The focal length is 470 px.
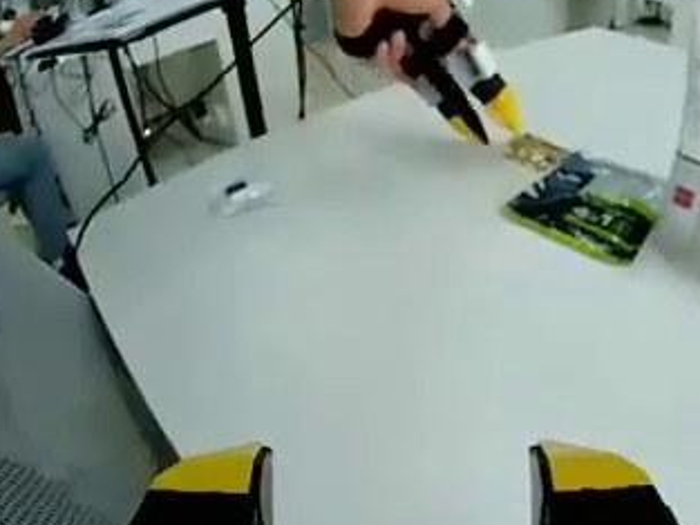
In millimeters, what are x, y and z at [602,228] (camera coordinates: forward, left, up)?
(327, -193, 25)

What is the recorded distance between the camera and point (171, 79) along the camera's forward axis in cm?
208.3

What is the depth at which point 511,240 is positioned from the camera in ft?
1.103

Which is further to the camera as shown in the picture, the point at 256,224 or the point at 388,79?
the point at 388,79

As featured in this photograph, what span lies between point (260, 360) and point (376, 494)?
0.110 meters

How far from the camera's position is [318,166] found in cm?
46.1

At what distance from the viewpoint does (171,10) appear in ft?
1.400

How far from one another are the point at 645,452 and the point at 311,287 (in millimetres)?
232

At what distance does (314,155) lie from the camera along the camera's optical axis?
0.483 metres

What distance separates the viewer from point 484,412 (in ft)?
0.753

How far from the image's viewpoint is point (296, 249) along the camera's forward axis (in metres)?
0.359

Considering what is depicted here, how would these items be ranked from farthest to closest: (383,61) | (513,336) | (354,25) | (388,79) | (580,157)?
(388,79), (580,157), (383,61), (354,25), (513,336)

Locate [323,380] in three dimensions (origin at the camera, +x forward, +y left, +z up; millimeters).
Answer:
(260, 16, -66)

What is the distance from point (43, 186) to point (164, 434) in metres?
1.498

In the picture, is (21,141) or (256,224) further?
(21,141)

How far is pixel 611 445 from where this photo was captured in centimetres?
19.9

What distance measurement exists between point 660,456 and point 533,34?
2.793 metres

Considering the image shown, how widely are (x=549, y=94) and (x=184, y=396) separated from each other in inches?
22.34

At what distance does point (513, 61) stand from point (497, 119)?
1.256ft

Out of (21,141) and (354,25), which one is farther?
(21,141)

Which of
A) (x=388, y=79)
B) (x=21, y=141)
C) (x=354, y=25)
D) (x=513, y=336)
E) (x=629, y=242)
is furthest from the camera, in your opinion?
(x=388, y=79)

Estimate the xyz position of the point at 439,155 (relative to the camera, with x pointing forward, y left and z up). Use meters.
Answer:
(0.453, -0.087, 0.106)

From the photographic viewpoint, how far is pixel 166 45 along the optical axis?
5.275 feet
